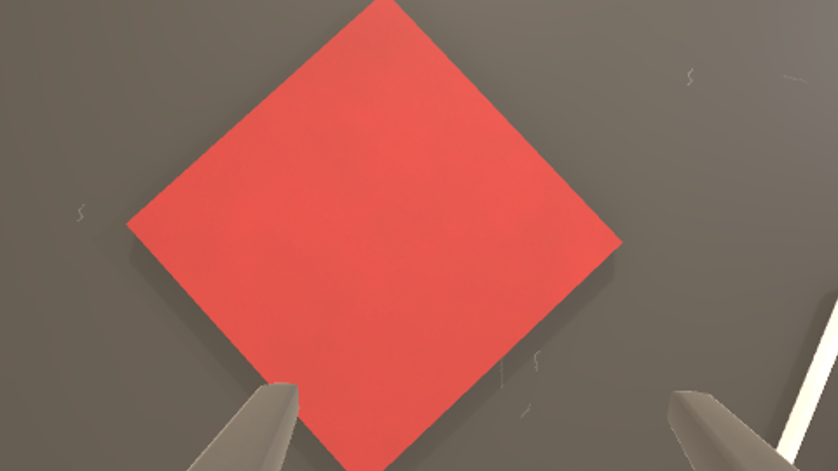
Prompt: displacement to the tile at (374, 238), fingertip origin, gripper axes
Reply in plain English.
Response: In the end effector's own frame, reaching the tile at (374, 238) takes a move of 2.6 centimeters to the left, 0.8 centimeters up and 6.3 centimeters forward.

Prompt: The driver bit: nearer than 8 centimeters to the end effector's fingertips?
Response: no

